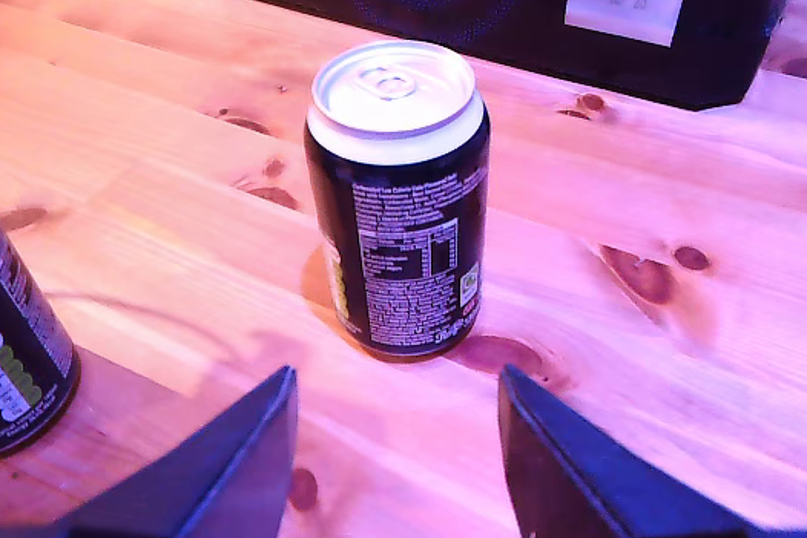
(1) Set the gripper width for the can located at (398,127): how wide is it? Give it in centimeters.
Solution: Maybe 5.9 centimeters.
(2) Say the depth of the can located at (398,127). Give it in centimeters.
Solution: About 21.2 centimeters.
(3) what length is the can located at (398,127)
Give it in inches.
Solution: Around 4.8 inches, longest side.
